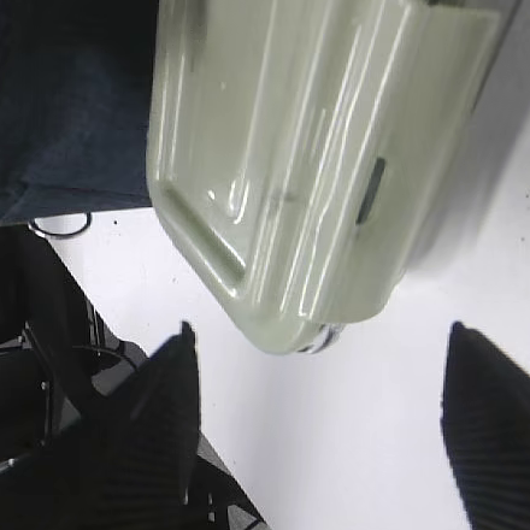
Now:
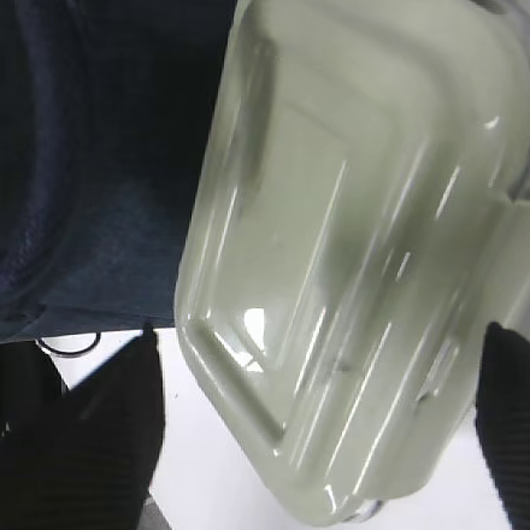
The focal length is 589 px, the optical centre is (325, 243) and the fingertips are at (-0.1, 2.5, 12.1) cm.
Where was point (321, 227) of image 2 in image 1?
[262, 63]
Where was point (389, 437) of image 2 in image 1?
[336, 261]
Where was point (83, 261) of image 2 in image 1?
[57, 135]
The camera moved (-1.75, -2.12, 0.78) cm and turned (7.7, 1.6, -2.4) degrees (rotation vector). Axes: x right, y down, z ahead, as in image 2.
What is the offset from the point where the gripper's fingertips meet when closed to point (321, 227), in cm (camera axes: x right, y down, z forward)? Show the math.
Same point in image 1: (262, 63)
Lens distortion: small
Without the rotation = (262, 63) rotated by (-7.7, -1.6, 2.4) degrees = (253, 143)
Disparity in y = 143 − 227 = -84 px
Pixels from centre = 143 − 243 = -100 px
Depth = (focal length × move down − pixels from centre × move ahead) ÷ disparity = (589 × (-2.12) − (-100) × 0.78) ÷ (-84) = (-1248.68 − (-78)) ÷ (-84) = -1170.68 ÷ (-84) = 13.9 cm
Right of the camera = (x − centre x) × depth ÷ focal length = (321 − 325) × 13.9 ÷ 589 = -0.1 cm
Down from the camera = (y − centre y) × depth ÷ focal length = (227 − 243) × 13.9 ÷ 589 = -0.4 cm
From the fingertips = (right, down, depth) − fingertips = (-0.1, -0.4, 13.9) − (-0.1, 2.5, 12.1) = (0.0, -2.9, 1.8) cm
Would the fingertips close on that exact spot? no
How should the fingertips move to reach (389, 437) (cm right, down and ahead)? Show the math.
Same point in image 1: (336, 261)
Lens distortion: small
Without the rotation = (336, 261) rotated by (-7.7, -1.6, 2.4) degrees = (317, 341)
Disparity in y = 341 − 437 = -96 px
Pixels from centre = 341 − 243 = 98 px
Depth = (focal length × move down − pixels from centre × move ahead) ÷ disparity = (589 × (-2.12) − 98 × 0.78) ÷ (-96) = (-1248.68 − 76.44) ÷ (-96) = -1325.12 ÷ (-96) = 13.8 cm
Right of the camera = (x − centre x) × depth ÷ focal length = (389 − 325) × 13.8 ÷ 589 = 1.5 cm
Down from the camera = (y − centre y) × depth ÷ focal length = (437 − 243) × 13.8 ÷ 589 = 4.5 cm
From the fingertips = (right, down, depth) − fingertips = (1.5, 4.5, 13.8) − (-0.1, 2.5, 12.1) = (1.6, 2.0, 1.7) cm
Would the fingertips close on that exact spot? no
